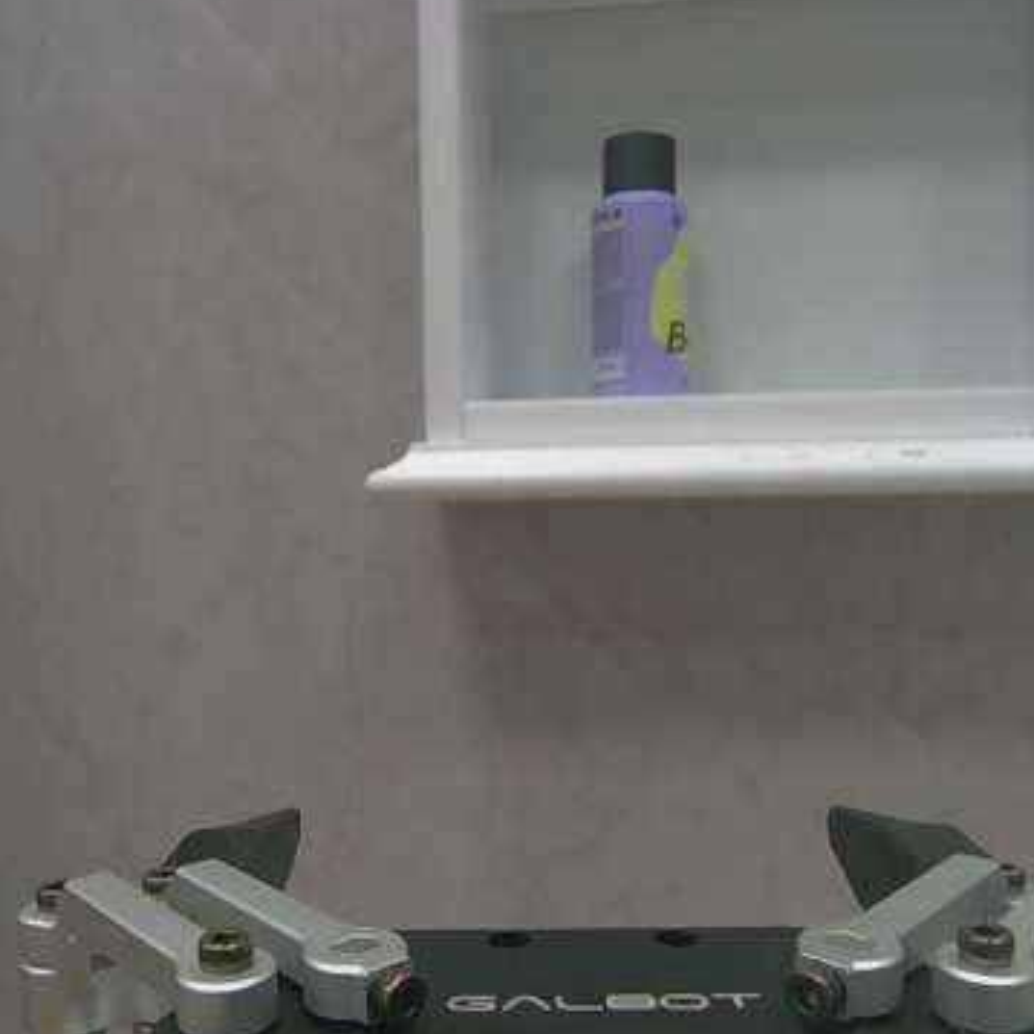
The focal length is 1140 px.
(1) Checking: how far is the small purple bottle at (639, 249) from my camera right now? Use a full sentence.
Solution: The small purple bottle at (639, 249) has a depth from the camera of 49.9 centimeters.
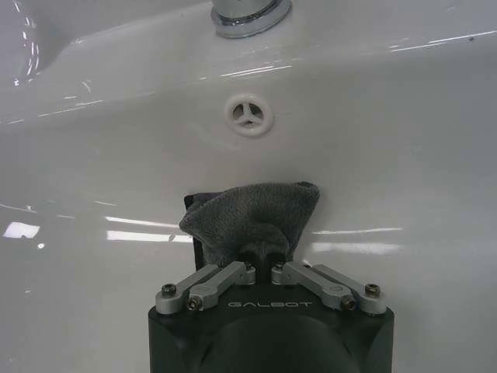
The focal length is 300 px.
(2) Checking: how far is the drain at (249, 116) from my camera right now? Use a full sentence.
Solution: The drain at (249, 116) has a depth from the camera of 15.7 centimeters.
